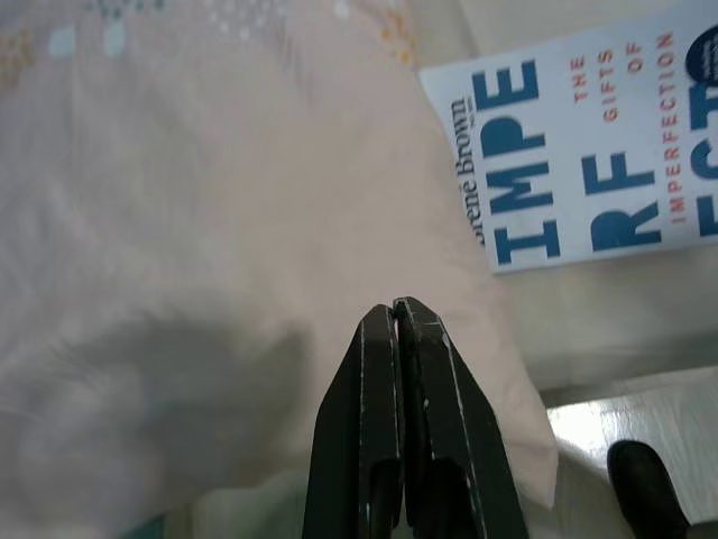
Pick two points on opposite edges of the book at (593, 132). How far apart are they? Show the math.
Physical size ~ 14.7 cm
Edge pixels: (568, 37), (626, 254)
Size in the image = sqrt((626 - 568)**2 + (254 - 37)**2) = 225 px
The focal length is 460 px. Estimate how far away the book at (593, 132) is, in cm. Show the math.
Depth = focal length * physical size / size in the image = 460 * 14.7 / 225 = 30.1 cm
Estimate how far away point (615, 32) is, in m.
0.284
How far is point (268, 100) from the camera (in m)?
0.253
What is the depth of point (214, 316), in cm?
21.6
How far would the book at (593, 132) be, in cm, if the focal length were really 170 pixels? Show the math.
Depth = focal length * physical size / size in the image = 170 * 14.7 / 225 = 11.1 cm
